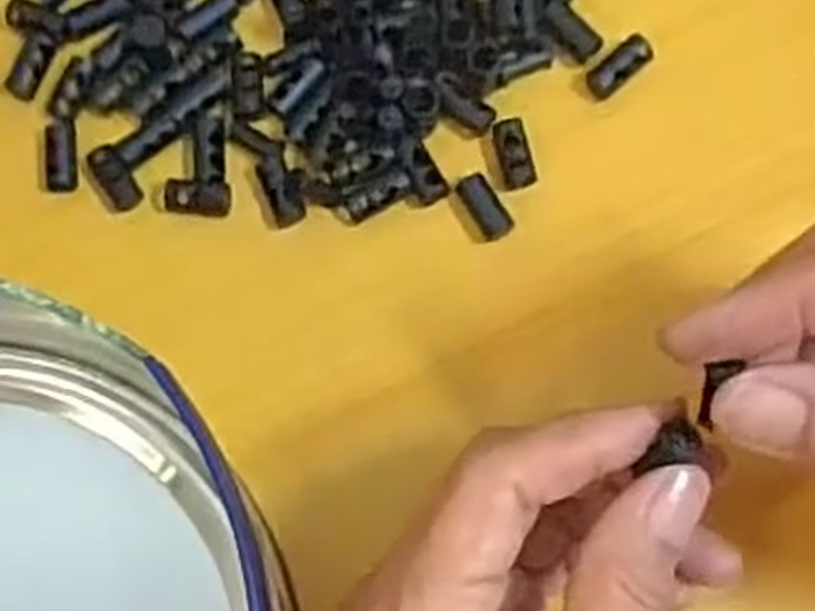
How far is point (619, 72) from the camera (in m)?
0.337
